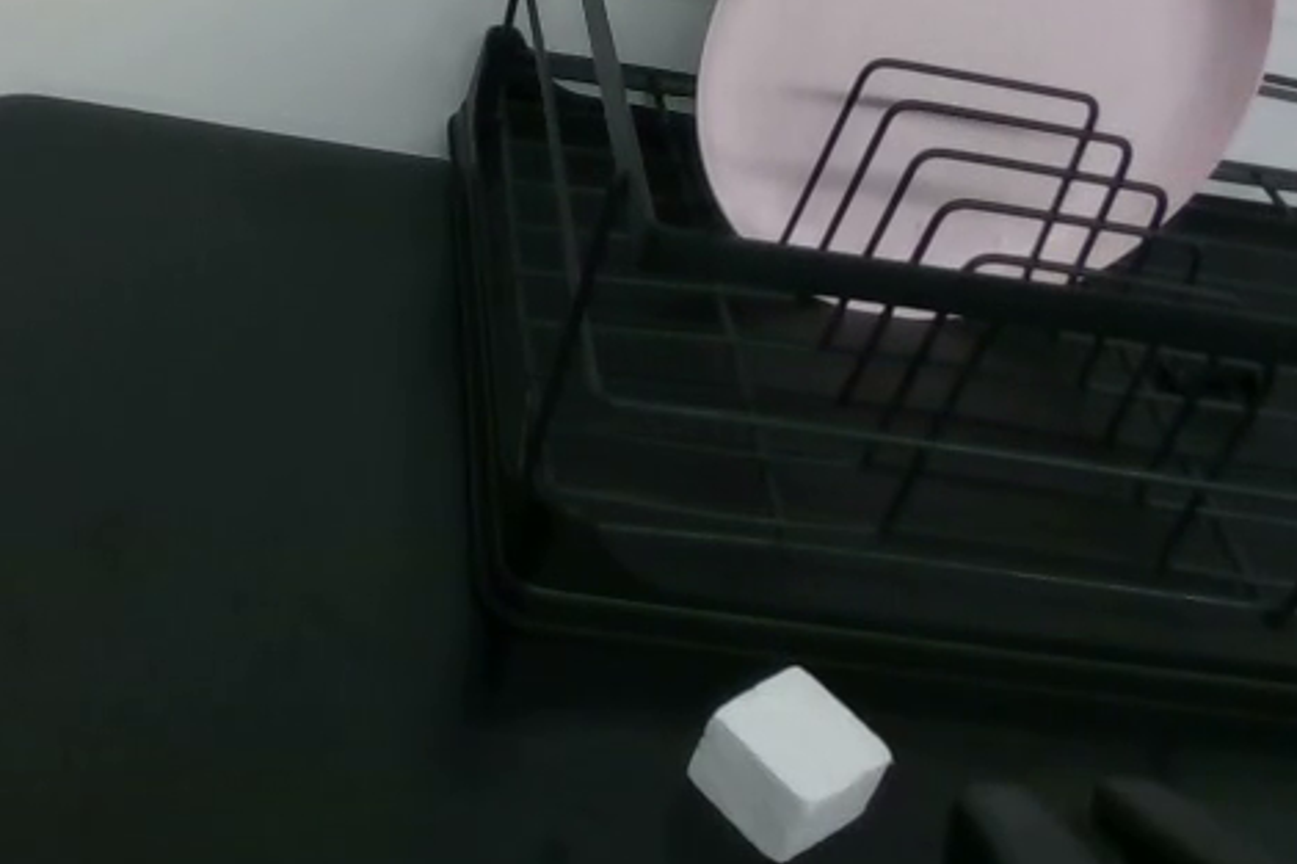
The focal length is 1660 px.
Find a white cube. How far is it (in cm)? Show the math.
Location: (785, 763)
Endpoints: (729, 704), (848, 823)
Size in pixels = sqrt((848 - 729)^2 + (823 - 704)^2) = 168 px
True size: about 4.3 cm
Depth = focal length * true size / size in pixels = 1660 * 4.3 / 168 = 42.5 cm
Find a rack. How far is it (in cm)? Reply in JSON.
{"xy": [958, 489], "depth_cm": 55.8}
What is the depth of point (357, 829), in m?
0.418
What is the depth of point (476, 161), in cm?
65.0
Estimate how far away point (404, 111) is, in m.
0.732
